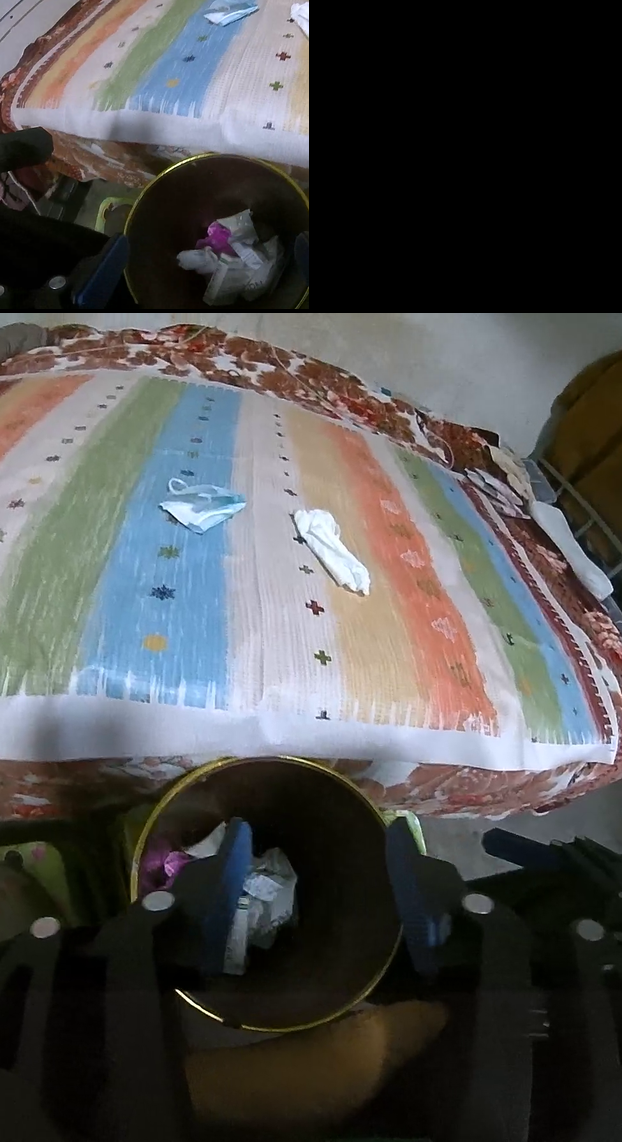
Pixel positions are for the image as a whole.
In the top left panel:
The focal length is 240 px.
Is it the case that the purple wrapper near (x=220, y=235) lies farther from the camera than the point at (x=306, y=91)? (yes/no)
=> yes
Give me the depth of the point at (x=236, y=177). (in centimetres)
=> 32.8 cm, roughly.
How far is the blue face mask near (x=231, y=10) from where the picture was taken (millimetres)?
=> The blue face mask near (x=231, y=10) sits about 369 mm away.
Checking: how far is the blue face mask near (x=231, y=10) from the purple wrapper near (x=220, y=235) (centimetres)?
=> ~43.0 cm
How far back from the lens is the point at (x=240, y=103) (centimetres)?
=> 26.2 cm from the camera.
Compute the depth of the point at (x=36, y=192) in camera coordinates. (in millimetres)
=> I'd estimate 823 mm.
